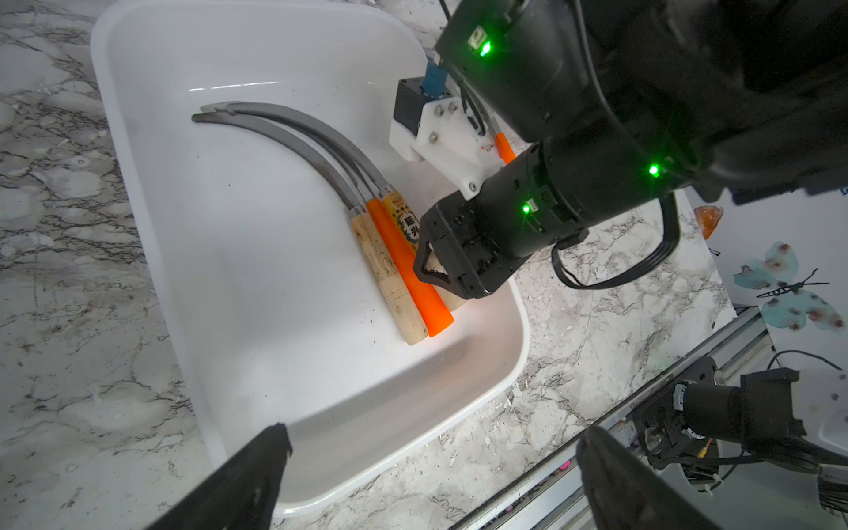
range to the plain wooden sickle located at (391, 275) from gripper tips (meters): 0.196
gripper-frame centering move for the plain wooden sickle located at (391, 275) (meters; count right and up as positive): (-0.034, -0.045)
